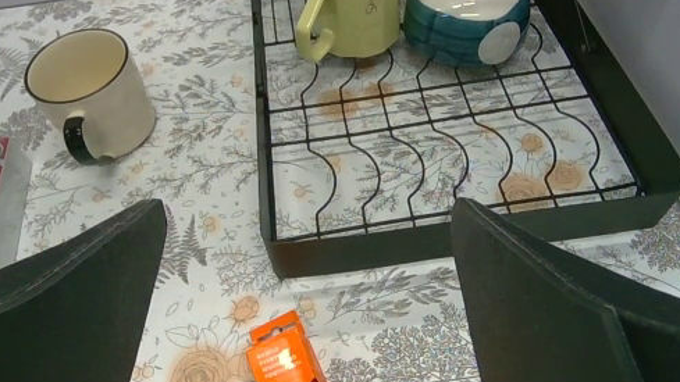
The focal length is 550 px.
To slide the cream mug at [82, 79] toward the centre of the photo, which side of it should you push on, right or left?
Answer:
left
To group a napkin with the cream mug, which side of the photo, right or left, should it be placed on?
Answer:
left
